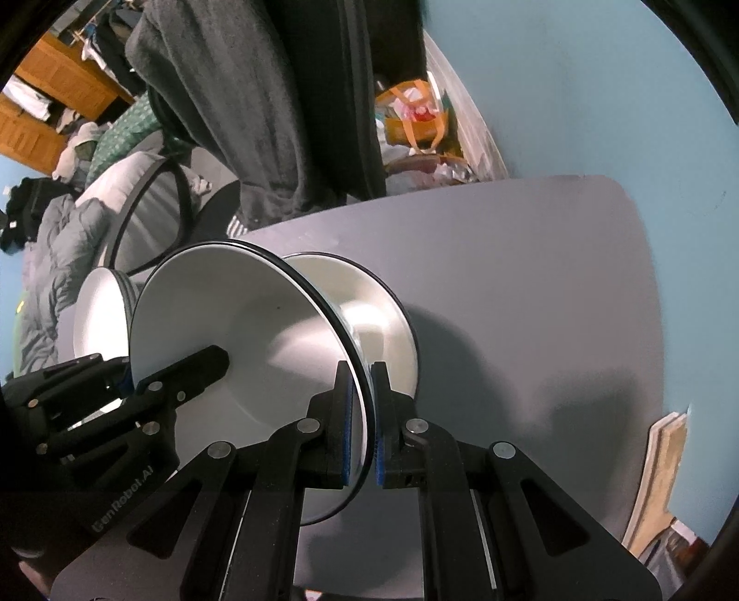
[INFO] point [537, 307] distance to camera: 171 mm
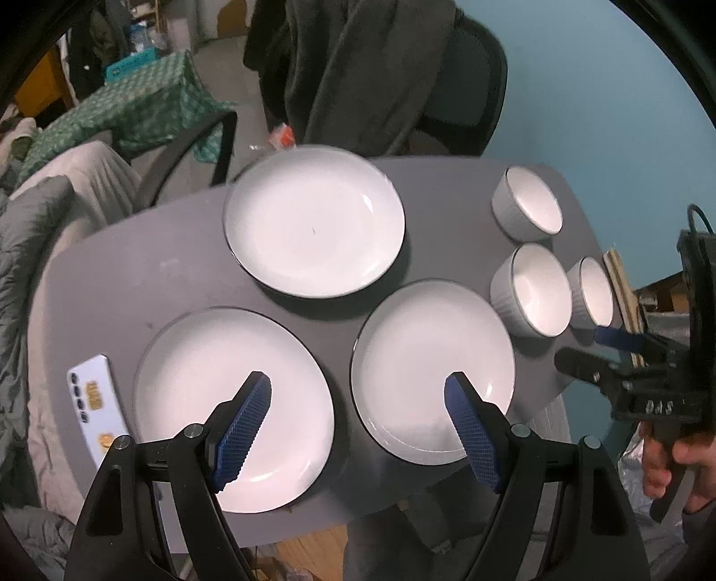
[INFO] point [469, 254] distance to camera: 311 mm
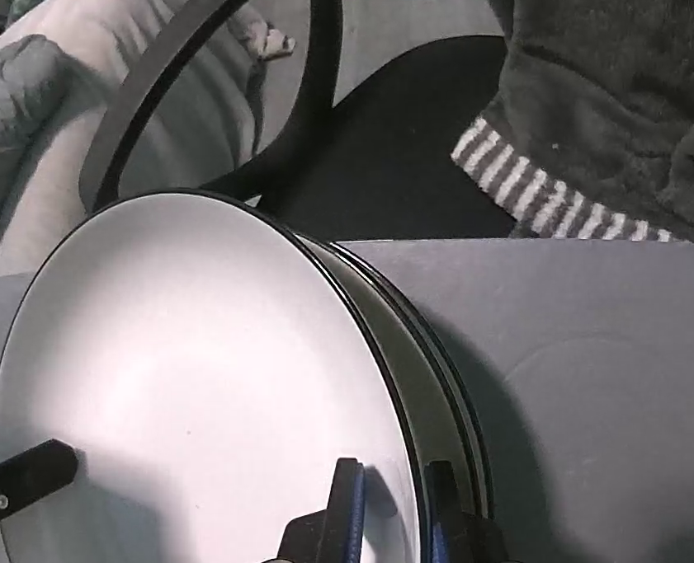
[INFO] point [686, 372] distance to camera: 117 mm
